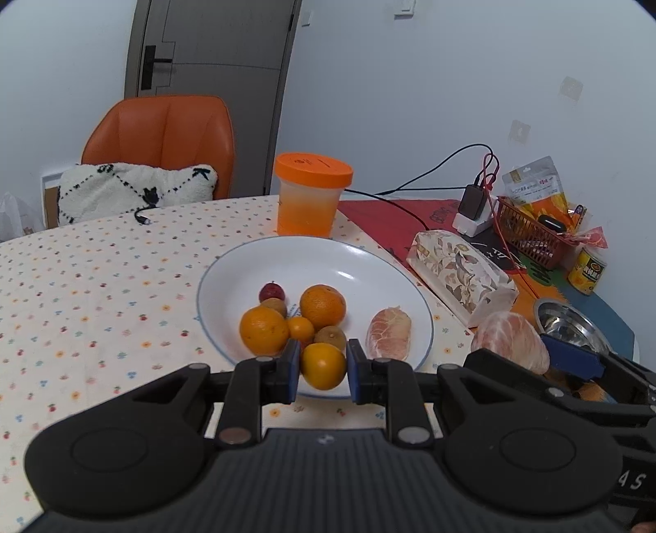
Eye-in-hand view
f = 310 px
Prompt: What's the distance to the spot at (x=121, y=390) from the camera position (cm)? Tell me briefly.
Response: Seen from the camera, the spot at (x=121, y=390) lies at a depth of 17.7 centimeters.

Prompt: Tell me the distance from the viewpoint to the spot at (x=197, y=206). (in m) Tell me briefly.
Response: The estimated depth of the spot at (x=197, y=206) from the camera is 0.442 meters.

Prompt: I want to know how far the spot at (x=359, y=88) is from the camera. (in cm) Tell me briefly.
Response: The estimated depth of the spot at (x=359, y=88) from the camera is 103.0 centimeters.

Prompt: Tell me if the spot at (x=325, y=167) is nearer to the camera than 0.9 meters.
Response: Yes.

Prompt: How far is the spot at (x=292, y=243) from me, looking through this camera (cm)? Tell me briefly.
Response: In this image, the depth of the spot at (x=292, y=243) is roughly 32.5 centimeters.

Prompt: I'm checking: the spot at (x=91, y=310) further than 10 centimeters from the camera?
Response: Yes.

